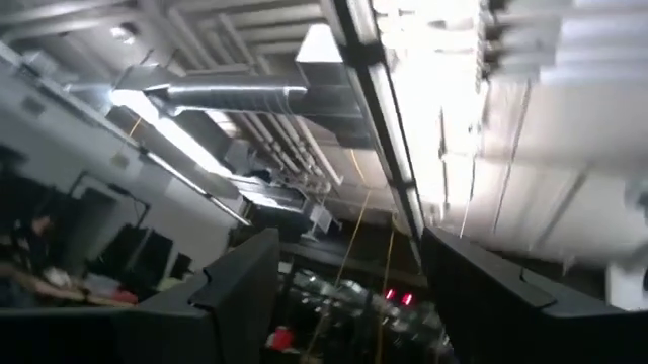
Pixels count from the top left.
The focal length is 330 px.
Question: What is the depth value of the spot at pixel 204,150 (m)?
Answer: I'd estimate 3.822 m.

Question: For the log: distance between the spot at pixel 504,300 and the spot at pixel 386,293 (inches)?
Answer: Close to 190.6 in.

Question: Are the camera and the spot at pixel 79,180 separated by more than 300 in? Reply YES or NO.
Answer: NO

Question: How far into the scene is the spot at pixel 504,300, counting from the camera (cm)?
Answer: 6.6 cm or so.

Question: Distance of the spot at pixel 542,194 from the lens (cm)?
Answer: About 325.8 cm from the camera.

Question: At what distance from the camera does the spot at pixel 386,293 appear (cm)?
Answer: 459.7 cm.

